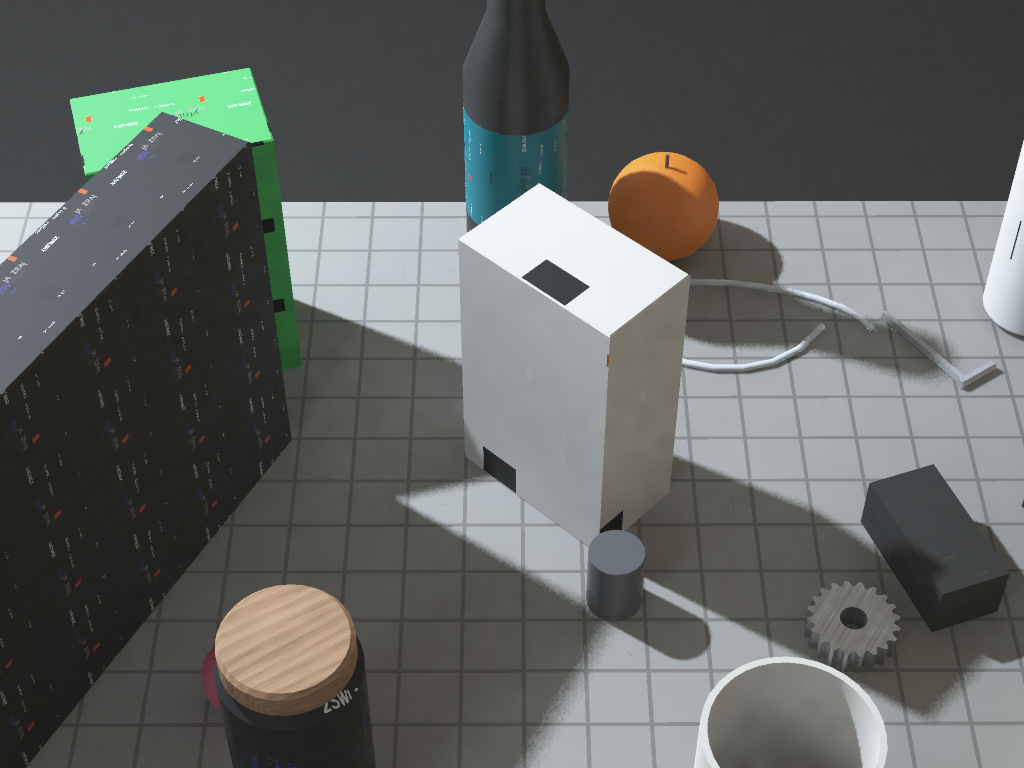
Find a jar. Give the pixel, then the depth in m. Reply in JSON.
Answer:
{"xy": [293, 682], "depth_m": 0.716}

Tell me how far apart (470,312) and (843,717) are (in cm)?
27.6

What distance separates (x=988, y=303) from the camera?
1056 millimetres

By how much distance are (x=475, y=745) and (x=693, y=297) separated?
33.6 centimetres

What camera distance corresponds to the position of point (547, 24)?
97.6 cm

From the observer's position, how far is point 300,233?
1117mm

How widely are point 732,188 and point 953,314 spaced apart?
1.063 metres

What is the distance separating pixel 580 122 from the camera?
2.198 meters

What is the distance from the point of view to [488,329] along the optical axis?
0.898m

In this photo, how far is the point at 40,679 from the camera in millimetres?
838

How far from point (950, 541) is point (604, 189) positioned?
4.094ft

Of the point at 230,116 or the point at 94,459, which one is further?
the point at 230,116

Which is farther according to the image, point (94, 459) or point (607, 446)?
point (607, 446)

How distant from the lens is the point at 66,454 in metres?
0.791

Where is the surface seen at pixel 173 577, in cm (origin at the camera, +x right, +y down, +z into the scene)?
(-17.5, 10.0, 92.5)

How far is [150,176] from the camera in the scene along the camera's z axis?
2.710ft

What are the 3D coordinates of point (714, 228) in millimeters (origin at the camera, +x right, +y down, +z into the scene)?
(126, -97, 1119)

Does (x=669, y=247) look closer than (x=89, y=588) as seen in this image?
No

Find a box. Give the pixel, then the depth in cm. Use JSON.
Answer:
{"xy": [570, 362], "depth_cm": 86.1}
